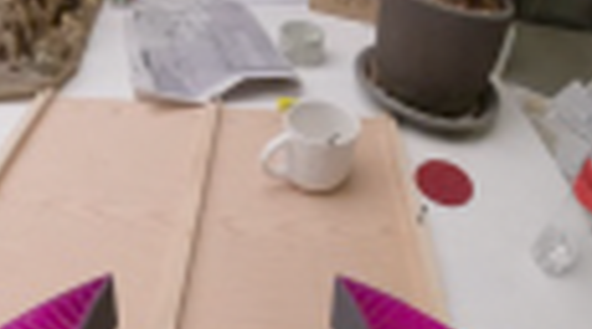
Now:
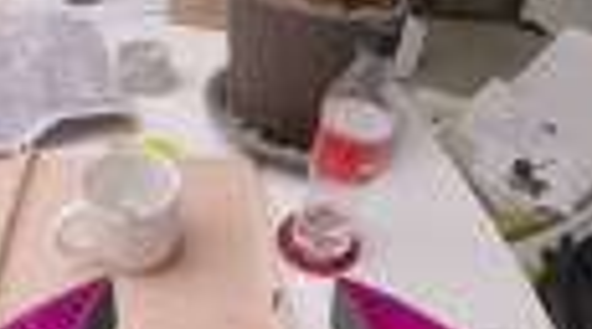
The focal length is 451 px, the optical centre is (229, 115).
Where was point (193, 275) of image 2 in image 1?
[357, 198]
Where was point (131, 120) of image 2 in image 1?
[298, 84]
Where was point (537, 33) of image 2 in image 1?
out of view
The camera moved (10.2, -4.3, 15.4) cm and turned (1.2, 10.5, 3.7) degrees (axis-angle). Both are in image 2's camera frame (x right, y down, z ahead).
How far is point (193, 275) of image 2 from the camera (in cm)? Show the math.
Same point in image 1: (357, 198)
Lens distortion: too large to triangulate
Depth ≈ 40.8 cm
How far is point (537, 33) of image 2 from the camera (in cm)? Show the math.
Same point in image 1: out of view, so can't triangulate
Depth ≈ 341.4 cm
